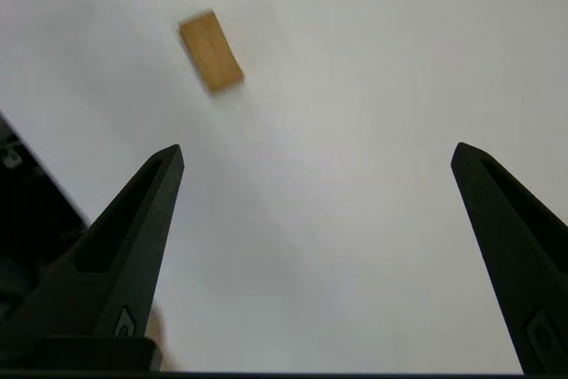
1. Verify: width of the bar seen at 210,51 > 3 in?
a. Yes
b. No
b
2. Give me the depth of the bar seen at 210,51.
a. 13 in
b. 22 in
a
3. What's the span of the bar seen at 210,51 along its longest direction?
a. 3 in
b. 6 in
a
